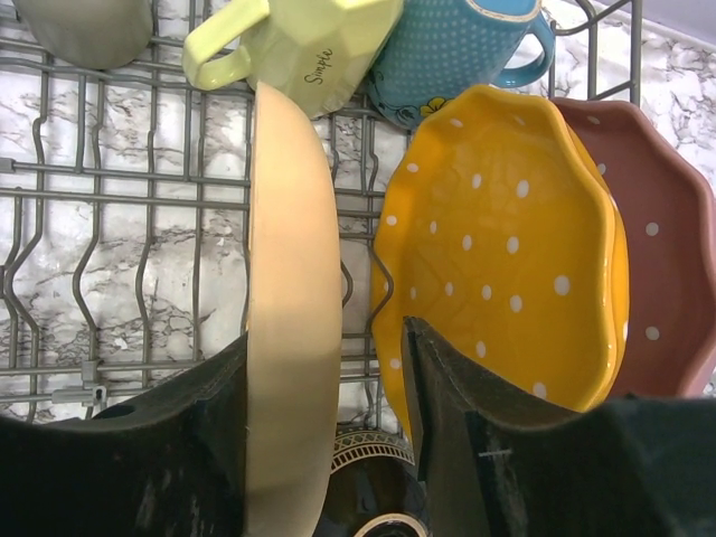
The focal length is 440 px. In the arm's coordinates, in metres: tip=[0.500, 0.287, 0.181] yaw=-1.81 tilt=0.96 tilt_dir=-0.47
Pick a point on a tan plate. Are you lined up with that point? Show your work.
Tan plate: at (294, 285)
Spot straight below the gripper: (284, 313)
Gap right in the picture: about -0.024 m (measured in the arm's xy plane; from this camera angle, the point appears right of the landing spot)
Gap up in the picture: about 0.015 m
Picture right, in the arm's axes = (cos(yaw), sin(yaw)) = (cos(-1.81), sin(-1.81)) = (-0.237, -0.972)
Picture up, in the arm's axes = (-sin(yaw), cos(yaw)) = (0.972, -0.237)
Move = gap right * picture right + gap up * picture up = -0.024 * (-0.237, -0.972) + 0.015 * (0.972, -0.237) = (0.020, 0.020) m
Goal = tip + move = (0.500, 0.287) + (0.020, 0.020) = (0.520, 0.307) m
Length of the move = sqrt(0.020^2 + 0.020^2) = 0.028 m
Lined up (within 0.02 m)? 0.028 >= 0.02, so no
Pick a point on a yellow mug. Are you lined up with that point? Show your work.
Yellow mug: at (311, 49)
Spot straight below the gripper: (284, 313)
Gap right in the picture: about 0.002 m
Gap up in the picture: about 0.132 m
Picture right, in the arm's axes = (cos(yaw), sin(yaw)) = (cos(-1.81), sin(-1.81)) = (-0.237, -0.972)
Picture up, in the arm's axes = (-sin(yaw), cos(yaw)) = (0.972, -0.237)
Move = gap right * picture right + gap up * picture up = 0.002 * (-0.237, -0.972) + 0.132 * (0.972, -0.237) = (0.128, -0.033) m
Goal = tip + move = (0.500, 0.287) + (0.128, -0.033) = (0.628, 0.254) m
Length of the move = sqrt(0.128^2 + (-0.033)^2) = 0.132 m
Lined up (within 0.02 m)? 0.132 >= 0.02, so no
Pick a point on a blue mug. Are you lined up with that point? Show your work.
Blue mug: at (445, 47)
Spot straight below the gripper: (284, 313)
Gap right in the picture: about 0.074 m
Gap up in the picture: about 0.144 m
Picture right, in the arm's axes = (cos(yaw), sin(yaw)) = (cos(-1.81), sin(-1.81)) = (-0.237, -0.972)
Picture up, in the arm's axes = (-sin(yaw), cos(yaw)) = (0.972, -0.237)
Move = gap right * picture right + gap up * picture up = 0.074 * (-0.237, -0.972) + 0.144 * (0.972, -0.237) = (0.122, -0.106) m
Goal = tip + move = (0.500, 0.287) + (0.122, -0.106) = (0.622, 0.181) m
Length of the move = sqrt(0.122^2 + (-0.106)^2) = 0.162 m
Lined up (within 0.02 m)? 0.162 >= 0.02, so no
